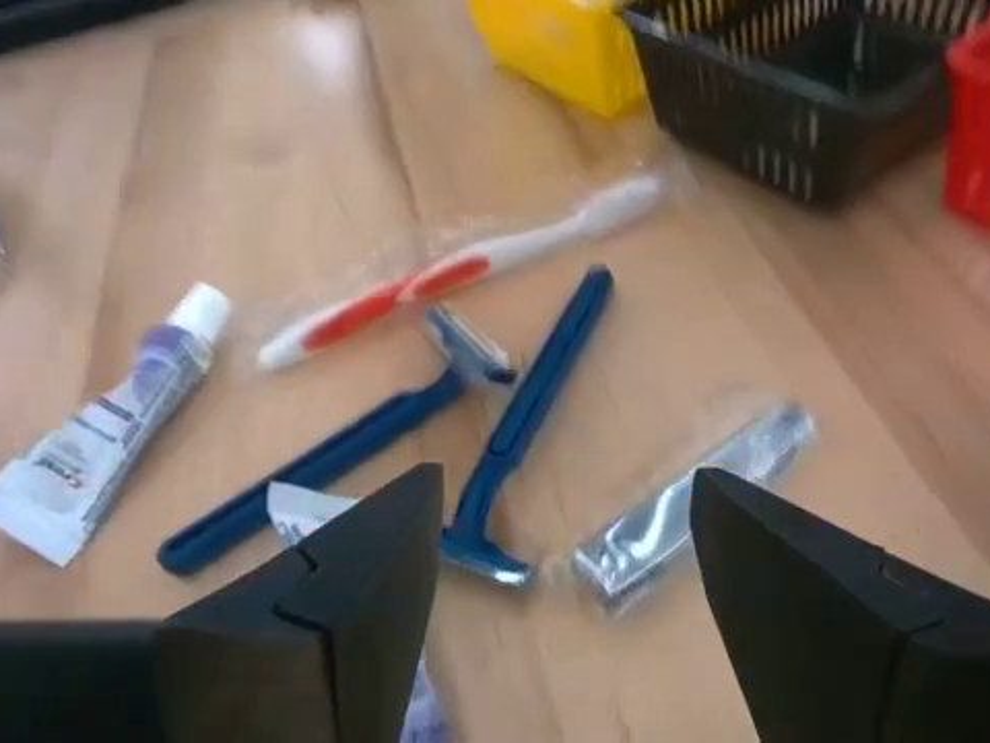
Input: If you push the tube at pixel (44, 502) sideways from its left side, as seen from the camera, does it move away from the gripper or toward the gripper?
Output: toward the gripper
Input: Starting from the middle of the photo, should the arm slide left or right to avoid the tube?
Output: right
